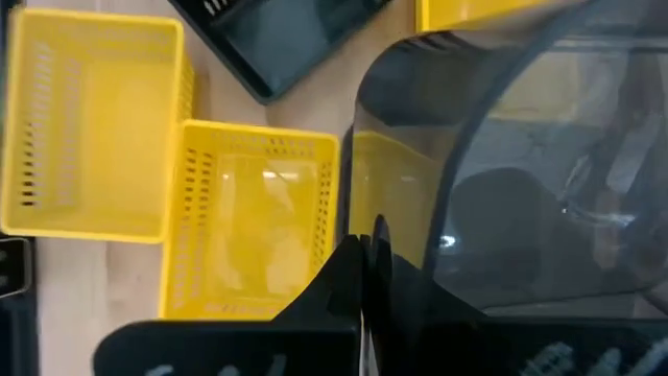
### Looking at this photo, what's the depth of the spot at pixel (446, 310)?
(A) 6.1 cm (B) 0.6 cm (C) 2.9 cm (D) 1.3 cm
A

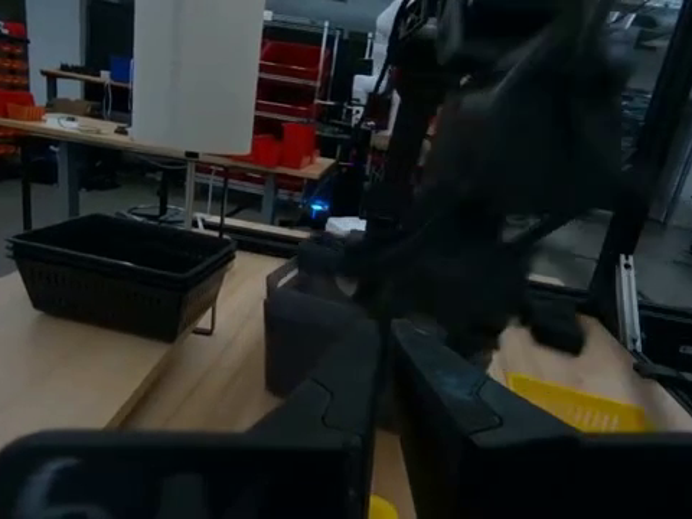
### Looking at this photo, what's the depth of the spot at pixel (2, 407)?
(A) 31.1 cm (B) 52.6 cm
A

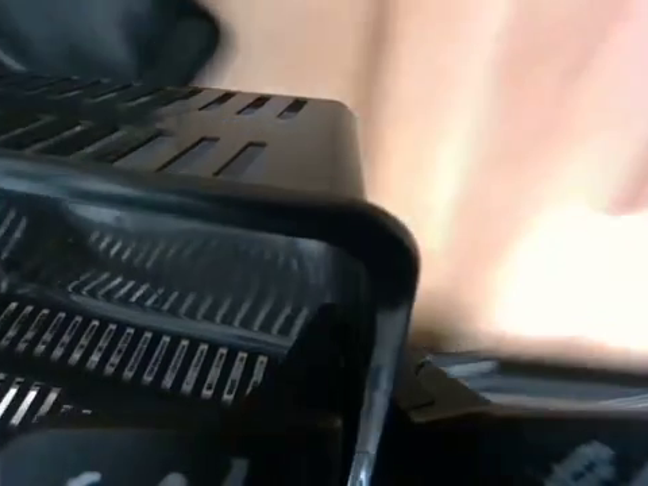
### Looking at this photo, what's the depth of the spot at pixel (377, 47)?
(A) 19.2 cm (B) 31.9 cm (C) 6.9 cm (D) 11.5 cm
A

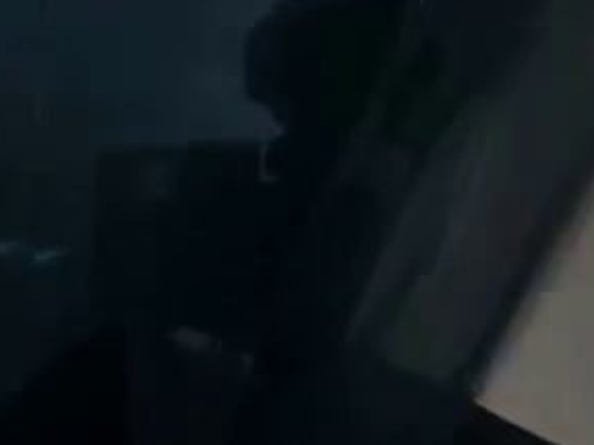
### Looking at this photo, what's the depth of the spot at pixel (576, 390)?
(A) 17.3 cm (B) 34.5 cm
A

